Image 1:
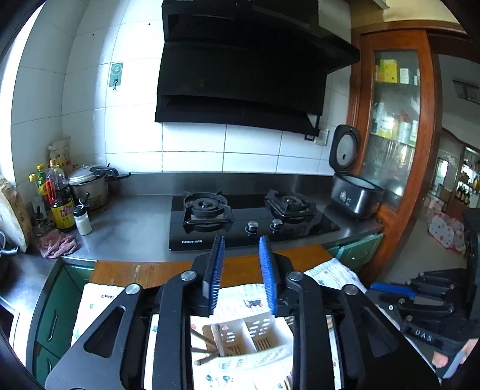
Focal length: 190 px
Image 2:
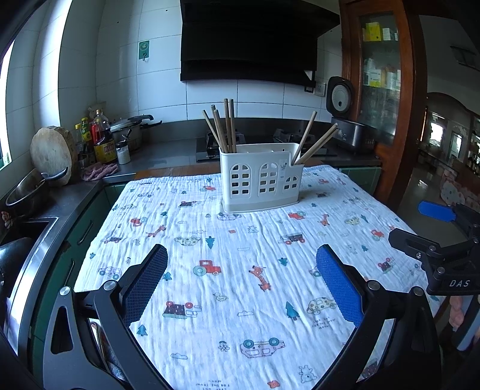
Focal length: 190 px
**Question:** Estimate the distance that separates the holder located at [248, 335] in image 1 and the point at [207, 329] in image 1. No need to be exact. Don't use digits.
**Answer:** sixty-five millimetres

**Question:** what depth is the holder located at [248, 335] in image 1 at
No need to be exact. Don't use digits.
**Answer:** two hundred twenty millimetres

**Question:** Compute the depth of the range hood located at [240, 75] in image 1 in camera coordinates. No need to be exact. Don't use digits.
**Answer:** seven hundred forty-three millimetres

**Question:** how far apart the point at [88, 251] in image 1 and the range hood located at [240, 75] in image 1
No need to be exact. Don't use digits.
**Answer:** nine hundred sixty-six millimetres

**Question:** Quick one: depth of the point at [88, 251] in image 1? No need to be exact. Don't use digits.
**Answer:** four hundred fifty-one millimetres

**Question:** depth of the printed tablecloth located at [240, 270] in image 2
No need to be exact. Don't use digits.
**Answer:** two hundred ninety millimetres

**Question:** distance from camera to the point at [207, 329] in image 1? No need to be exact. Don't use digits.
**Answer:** two hundred seven millimetres

